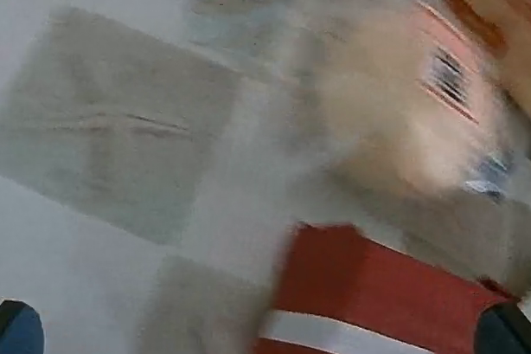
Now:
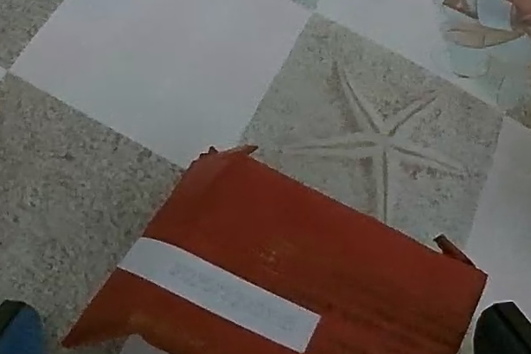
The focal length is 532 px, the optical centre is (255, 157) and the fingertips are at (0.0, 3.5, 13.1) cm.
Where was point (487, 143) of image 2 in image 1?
[220, 103]
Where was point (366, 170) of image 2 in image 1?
[95, 137]
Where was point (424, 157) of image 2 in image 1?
[153, 122]
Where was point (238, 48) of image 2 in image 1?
out of view
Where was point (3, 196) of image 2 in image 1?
out of view
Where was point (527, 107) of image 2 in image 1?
[269, 67]
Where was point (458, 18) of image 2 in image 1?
out of view
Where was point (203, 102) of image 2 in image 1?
out of view
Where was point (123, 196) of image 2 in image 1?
out of view
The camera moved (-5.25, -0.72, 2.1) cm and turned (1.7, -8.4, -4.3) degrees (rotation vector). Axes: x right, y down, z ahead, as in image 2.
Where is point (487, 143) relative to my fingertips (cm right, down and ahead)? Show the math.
Match in image 1: (220, 103)
Lens distortion: too large to triangulate
Estimated depth ≈ 14.4 cm
Right of the camera ≈ 6.7 cm
Down from the camera ≈ -0.4 cm
From the fingertips = (right, down, depth) - fingertips = (6.7, -0.4, 14.4) - (0.0, 3.5, 13.1) = (6.7, -3.9, 1.3) cm
Between the fingers? no
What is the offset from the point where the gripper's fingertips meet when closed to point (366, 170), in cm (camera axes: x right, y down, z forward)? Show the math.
Match in image 1: (95, 137)
Lens distortion: small
Without the rotation = (95, 137) rotated by (-1.7, 8.4, 4.3) degrees = (178, 145)
Shift in x = 178 - 366 = -188 px
Pixels from centre = 178 - 255 = -77 px
Depth = (focal length × move right - pixels from centre × move ahead) / shift = (532 × (-5.25) - (-77) × 2.1) / (-188) = (-2793 - (-161.7)) / (-188) = -2631.3 / (-188) = 14.0 cm
Right of the camera = (x - centre x) × depth / focal length = (366 - 255) × 14.0 / 532 = 2.9 cm
Down from the camera = (y - centre y) × depth / focal length = (170 - 157) × 14.0 / 532 = 0.3 cm
From the fingertips = (right, down, depth) - fingertips = (2.9, 0.3, 14.0) - (0.0, 3.5, 13.1) = (2.9, -3.2, 0.9) cm
Between the fingers? no
